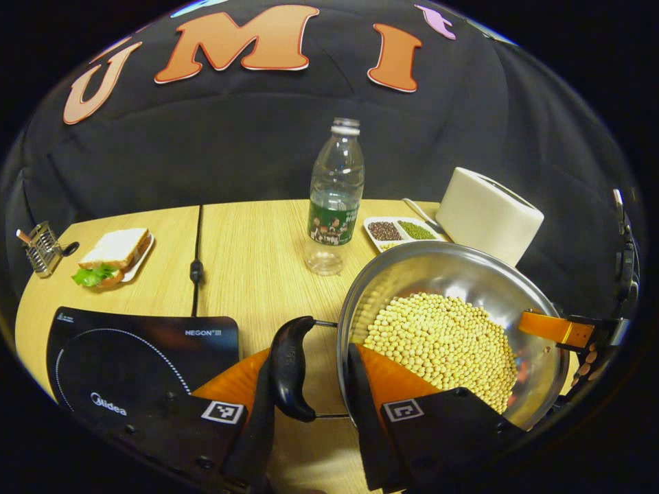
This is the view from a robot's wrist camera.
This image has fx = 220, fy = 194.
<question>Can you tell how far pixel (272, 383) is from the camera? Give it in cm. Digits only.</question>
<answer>9.0</answer>
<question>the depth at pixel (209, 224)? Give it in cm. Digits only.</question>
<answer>36.2</answer>
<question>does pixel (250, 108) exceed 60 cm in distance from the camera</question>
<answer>No</answer>
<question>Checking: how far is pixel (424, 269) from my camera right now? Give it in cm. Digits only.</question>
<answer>21.7</answer>
